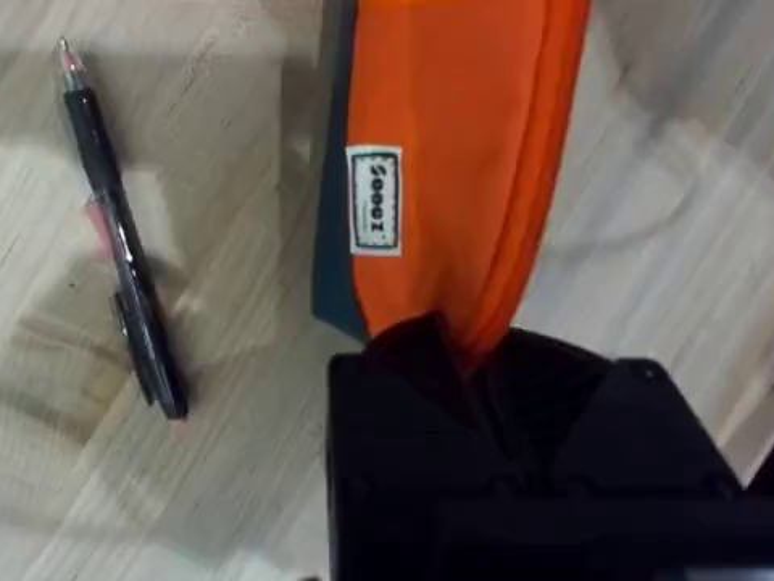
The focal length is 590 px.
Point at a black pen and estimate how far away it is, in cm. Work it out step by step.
Pixel: (163, 388)
Opposite edges: (60, 39), (171, 419)
Span in the image = √((171 - 60)² + (419 - 39)²) = 396 px
True span ≈ 14.6 cm
Distance = focal length × true span / span in the image = 590 × 14.6 / 396 = 21.8 cm
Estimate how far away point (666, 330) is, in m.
0.320
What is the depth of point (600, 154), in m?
0.287
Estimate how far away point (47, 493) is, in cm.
23.4
